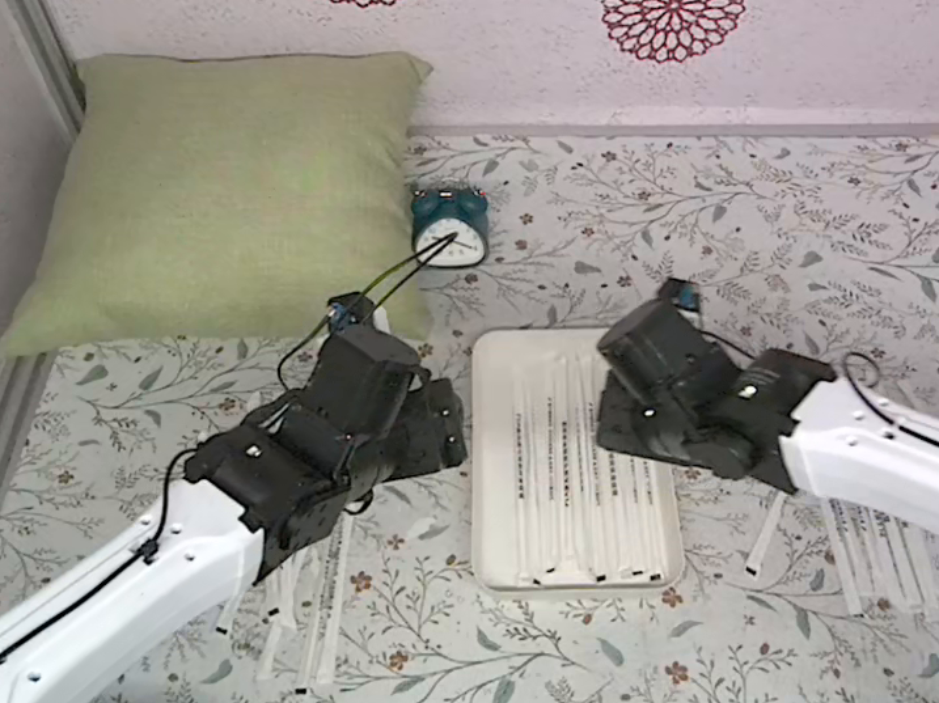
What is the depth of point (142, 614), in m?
0.500
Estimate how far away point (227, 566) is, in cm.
54.1
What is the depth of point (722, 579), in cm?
88.0
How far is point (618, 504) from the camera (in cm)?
91.8
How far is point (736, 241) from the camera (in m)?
1.131
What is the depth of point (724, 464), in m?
0.623
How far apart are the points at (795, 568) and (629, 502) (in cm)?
16.0
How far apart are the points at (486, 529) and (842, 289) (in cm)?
47.9
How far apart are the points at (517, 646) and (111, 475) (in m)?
0.426
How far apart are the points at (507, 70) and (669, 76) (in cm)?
20.6
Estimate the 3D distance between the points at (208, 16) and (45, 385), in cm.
45.5
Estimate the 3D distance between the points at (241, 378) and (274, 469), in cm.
45.7
